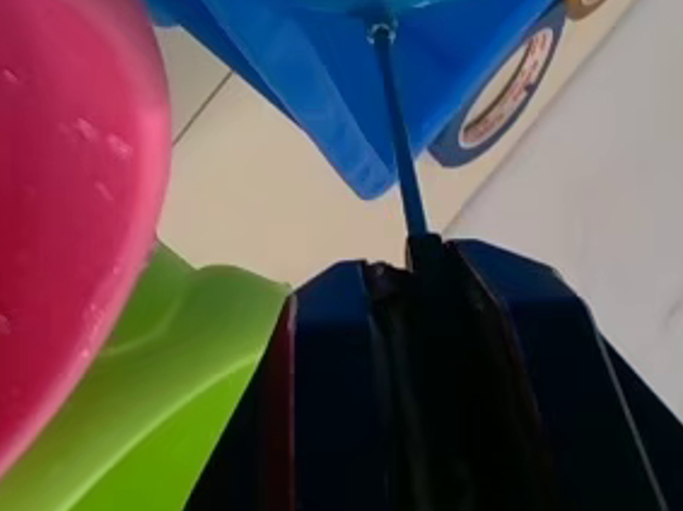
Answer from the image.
### Please report the distance between the lens and the spot at 249,442. A rough figure will do.
Roughly 7 centimeters

### How far into the scene is the spot at 97,126, counting from the camera? A rough figure will do.
Roughly 13 centimeters

### Camera-to-spot at 78,128 range? A rough figure will do.
Roughly 13 centimeters

### From where this photo was taken, how far away is the spot at 6,220? A rough figure will do.
Roughly 15 centimeters

### What is the depth value of the spot at 305,295? A rough figure will do.
Roughly 8 centimeters

### Give the depth of the spot at 491,30 relative to the camera. A rough figure will do.
Roughly 25 centimeters

### What is the distance between the spot at 6,220 and the spot at 491,30, measured point to point? A rough figure will do.
Roughly 15 centimeters

### distance from the spot at 97,126 to the spot at 305,295? A rough figure will do.
Roughly 6 centimeters

